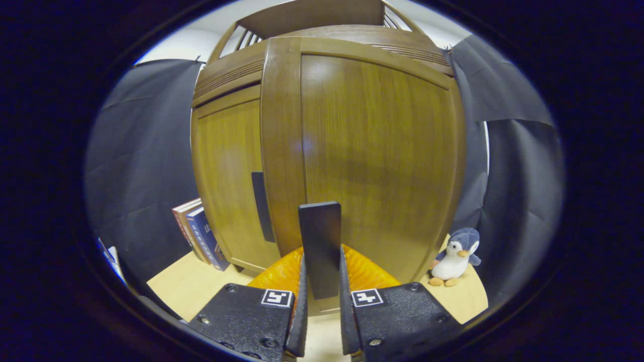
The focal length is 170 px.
Q: Is distance camera to point <288, 155> smaller than 7 cm?
A: No.
Q: How far away does point <316, 276> sit from the point where this was shot?
A: 11.4 cm.
Q: Could you estimate how far point <294, 81> is from the camera?
A: 10.0 cm.
Q: Okay, point <346, 241> versus point <310, 249>: which one's closer to the camera?
A: Point <310, 249>.
